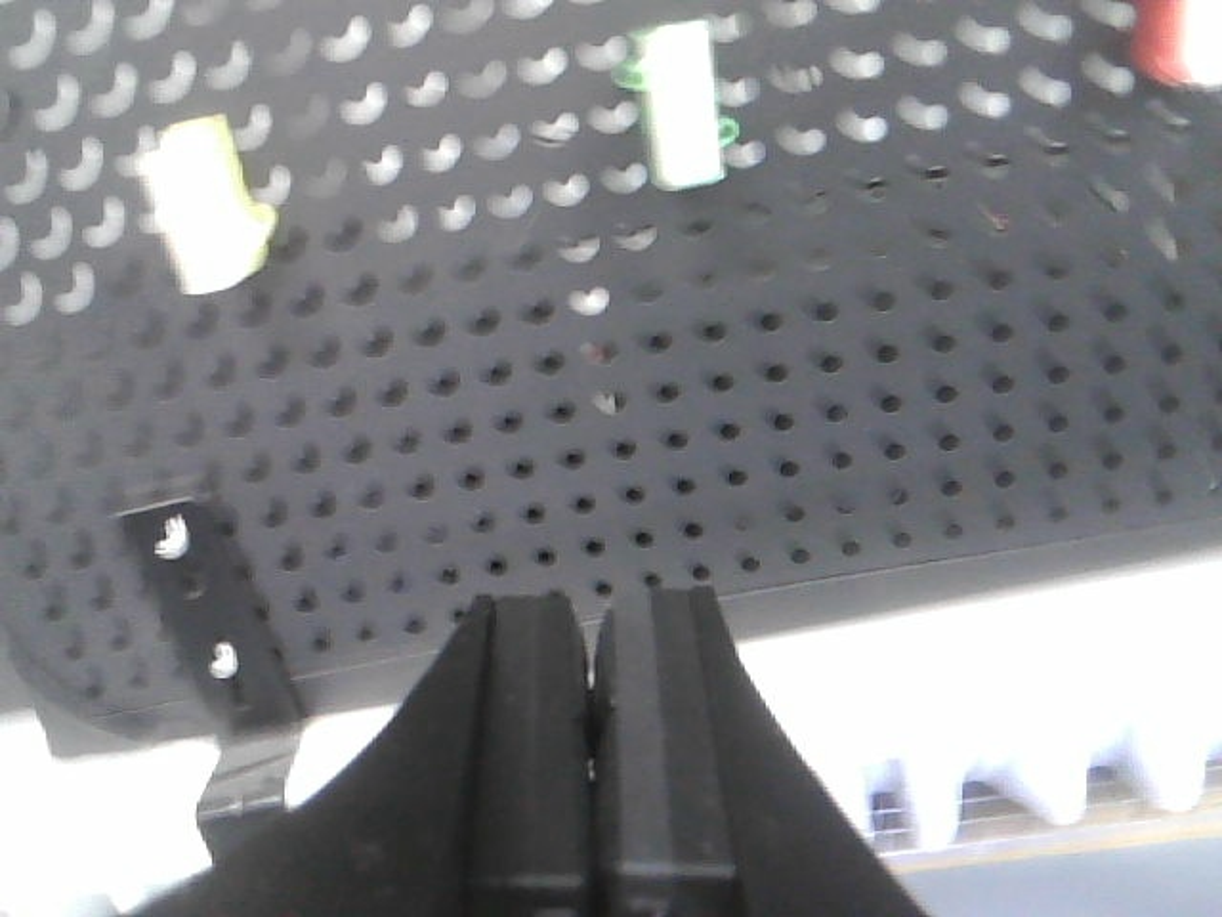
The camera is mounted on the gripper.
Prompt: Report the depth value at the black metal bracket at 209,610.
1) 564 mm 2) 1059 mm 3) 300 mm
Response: 3) 300 mm

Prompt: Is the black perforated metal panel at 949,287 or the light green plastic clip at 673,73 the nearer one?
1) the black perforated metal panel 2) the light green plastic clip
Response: 2) the light green plastic clip

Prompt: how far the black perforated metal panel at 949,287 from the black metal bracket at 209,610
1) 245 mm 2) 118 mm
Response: 1) 245 mm

